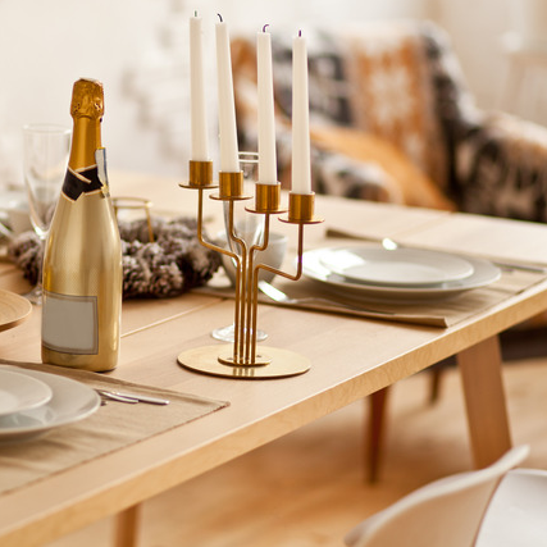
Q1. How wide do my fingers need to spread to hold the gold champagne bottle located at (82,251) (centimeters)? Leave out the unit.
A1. 8.0

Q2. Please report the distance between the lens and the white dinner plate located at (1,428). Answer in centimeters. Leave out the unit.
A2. 178.3

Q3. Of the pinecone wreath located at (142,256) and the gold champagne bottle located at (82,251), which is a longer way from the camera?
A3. pinecone wreath

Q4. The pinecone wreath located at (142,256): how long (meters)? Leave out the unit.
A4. 0.273

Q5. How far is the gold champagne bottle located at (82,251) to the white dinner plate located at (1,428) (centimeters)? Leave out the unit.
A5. 28.1

